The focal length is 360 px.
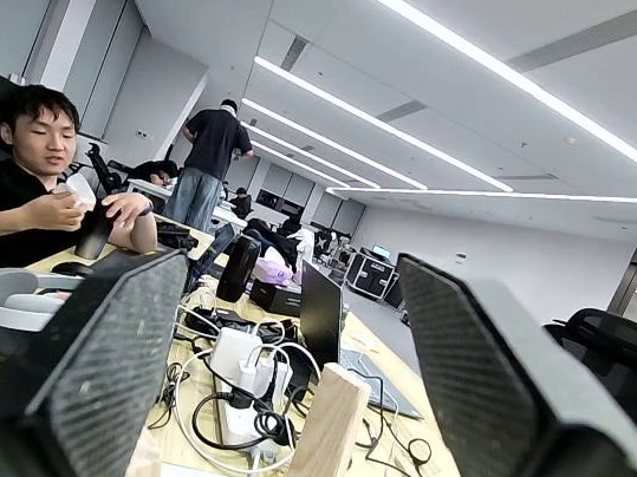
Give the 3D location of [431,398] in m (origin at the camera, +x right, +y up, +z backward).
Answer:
(0.025, -0.035, -0.079)

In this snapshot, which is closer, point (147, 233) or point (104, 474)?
point (104, 474)

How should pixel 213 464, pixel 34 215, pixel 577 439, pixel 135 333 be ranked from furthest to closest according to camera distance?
pixel 34 215
pixel 213 464
pixel 135 333
pixel 577 439

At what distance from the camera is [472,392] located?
6.5 cm

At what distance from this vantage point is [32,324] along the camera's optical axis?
0.441 meters

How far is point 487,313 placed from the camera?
65mm

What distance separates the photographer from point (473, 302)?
68 mm

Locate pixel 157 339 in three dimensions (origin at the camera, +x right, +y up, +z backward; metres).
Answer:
(-0.037, -0.023, -0.080)

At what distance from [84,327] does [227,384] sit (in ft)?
1.860

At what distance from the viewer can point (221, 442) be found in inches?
18.79

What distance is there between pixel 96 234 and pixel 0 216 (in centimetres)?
21.8

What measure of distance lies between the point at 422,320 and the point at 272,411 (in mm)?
505

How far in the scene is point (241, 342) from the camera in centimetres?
59.1

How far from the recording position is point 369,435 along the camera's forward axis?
0.679 metres

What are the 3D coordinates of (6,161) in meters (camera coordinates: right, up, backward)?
(-0.891, 0.221, -0.972)

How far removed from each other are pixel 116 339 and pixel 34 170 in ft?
4.101

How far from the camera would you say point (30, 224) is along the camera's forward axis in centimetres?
79.1

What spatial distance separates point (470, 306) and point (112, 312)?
0.214 feet

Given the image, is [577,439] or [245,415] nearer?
[577,439]

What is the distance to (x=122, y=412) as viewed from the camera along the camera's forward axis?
64 mm

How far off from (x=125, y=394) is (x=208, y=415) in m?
0.527

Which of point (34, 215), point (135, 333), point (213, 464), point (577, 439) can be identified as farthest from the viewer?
point (34, 215)

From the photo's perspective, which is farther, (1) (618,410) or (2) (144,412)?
(2) (144,412)
